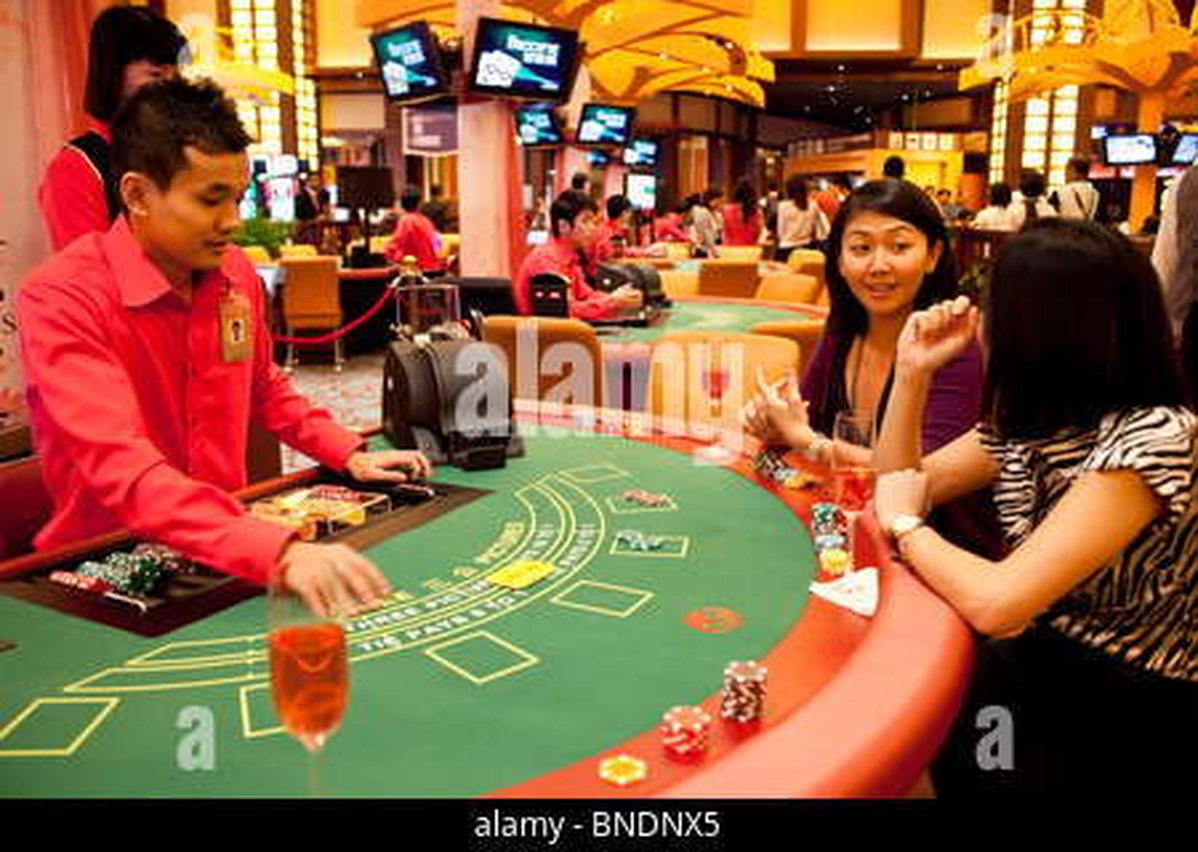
- Find the distance between the person in red uniform at (177, 363) and the camera. Round it.
- Roughly 8 ft.
- Would a 1.9 ft slot accommodate the person in red uniform at (177, 363) widthwise? Answer yes or no.
- Yes.
